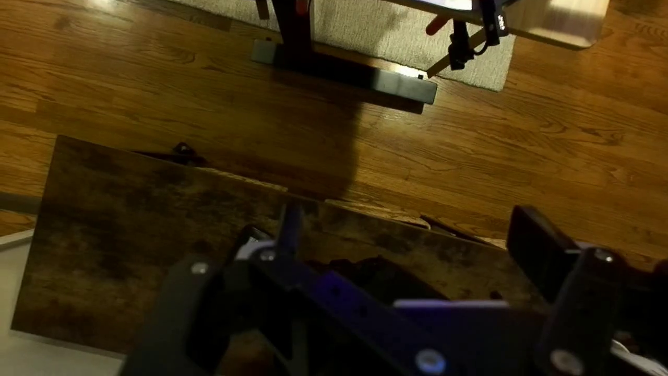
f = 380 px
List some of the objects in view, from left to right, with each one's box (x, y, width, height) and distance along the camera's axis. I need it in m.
- beige rug: [172, 0, 343, 91]; 1.429 m
- black metal stand: [252, 0, 185, 104]; 1.344 m

